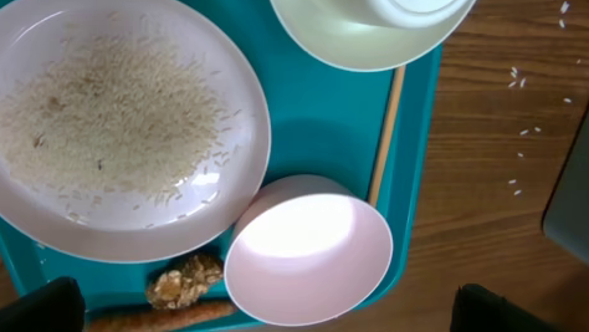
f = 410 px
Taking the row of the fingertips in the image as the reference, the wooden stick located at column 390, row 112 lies above it.
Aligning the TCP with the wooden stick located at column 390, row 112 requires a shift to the right.
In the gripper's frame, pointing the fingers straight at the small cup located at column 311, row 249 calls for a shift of 3 centimeters to the right and 14 centimeters down.
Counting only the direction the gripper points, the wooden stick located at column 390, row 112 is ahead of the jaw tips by 20 centimeters.
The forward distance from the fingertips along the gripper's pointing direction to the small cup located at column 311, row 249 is 20 centimeters.
